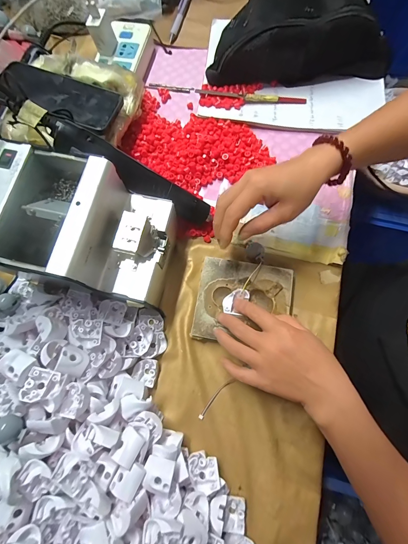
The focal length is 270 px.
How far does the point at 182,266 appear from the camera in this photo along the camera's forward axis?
0.389m

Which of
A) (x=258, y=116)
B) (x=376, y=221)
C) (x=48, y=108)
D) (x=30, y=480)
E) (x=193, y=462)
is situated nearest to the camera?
(x=30, y=480)

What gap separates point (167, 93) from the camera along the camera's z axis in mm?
473

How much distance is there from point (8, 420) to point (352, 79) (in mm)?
669

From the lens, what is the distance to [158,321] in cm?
35.6

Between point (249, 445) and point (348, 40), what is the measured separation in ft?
1.929

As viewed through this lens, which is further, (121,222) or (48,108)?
(48,108)

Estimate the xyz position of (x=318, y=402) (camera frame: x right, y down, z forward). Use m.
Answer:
(0.105, 0.121, 0.257)

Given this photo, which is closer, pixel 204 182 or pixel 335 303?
pixel 335 303

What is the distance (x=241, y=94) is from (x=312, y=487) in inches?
22.11

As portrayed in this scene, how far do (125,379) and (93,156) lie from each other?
24.6 cm

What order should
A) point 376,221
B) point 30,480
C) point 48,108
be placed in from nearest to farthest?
point 30,480 < point 48,108 < point 376,221

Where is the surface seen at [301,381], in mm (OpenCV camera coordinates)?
(93, 104, 263)

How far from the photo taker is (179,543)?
25.5cm

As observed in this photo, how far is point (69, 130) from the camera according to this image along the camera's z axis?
0.297 meters

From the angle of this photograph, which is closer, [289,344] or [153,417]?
[289,344]

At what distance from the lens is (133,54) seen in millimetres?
467

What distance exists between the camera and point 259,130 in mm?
437

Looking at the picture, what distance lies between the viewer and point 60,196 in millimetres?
313

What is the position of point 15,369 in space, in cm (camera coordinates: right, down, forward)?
(-19.7, 10.2, 28.1)

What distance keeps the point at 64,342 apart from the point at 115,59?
1.555 feet

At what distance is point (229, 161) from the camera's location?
412 millimetres

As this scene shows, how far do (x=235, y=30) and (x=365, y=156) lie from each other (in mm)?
314
